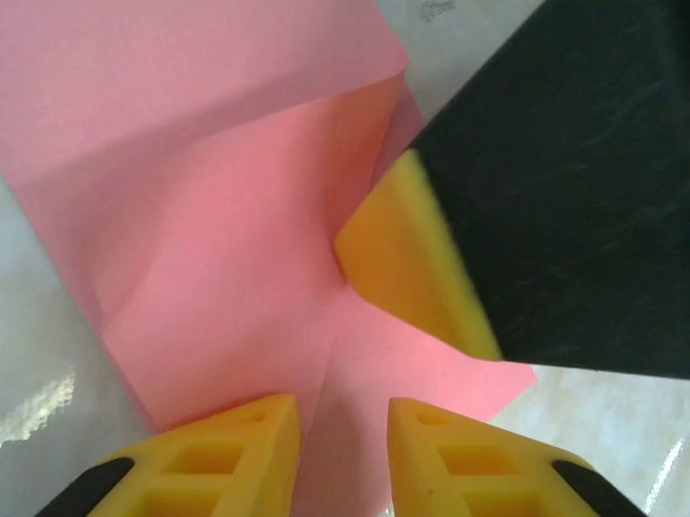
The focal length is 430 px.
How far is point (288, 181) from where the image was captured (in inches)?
3.97

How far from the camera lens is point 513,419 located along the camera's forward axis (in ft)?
0.395

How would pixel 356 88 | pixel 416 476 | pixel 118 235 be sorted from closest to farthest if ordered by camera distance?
pixel 416 476, pixel 118 235, pixel 356 88

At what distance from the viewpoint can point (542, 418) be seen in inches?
4.90

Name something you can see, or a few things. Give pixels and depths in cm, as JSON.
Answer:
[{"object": "paper", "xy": [216, 215], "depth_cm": 9.4}]

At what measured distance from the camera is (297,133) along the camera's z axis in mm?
103

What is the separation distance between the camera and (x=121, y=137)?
3.45 inches

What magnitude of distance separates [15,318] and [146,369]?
0.025m

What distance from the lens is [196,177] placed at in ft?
0.305

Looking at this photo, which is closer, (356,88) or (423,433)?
(423,433)

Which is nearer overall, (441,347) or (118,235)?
(118,235)

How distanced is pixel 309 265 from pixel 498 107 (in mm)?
61

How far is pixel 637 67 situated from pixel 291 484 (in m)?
0.092

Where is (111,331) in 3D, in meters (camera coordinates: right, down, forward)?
(-0.045, 0.014, 0.084)

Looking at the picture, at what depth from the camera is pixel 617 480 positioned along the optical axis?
0.441ft

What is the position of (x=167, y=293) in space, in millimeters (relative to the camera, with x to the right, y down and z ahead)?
(-36, 7, 89)

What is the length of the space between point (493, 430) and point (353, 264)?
43 mm

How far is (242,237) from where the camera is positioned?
0.096 m
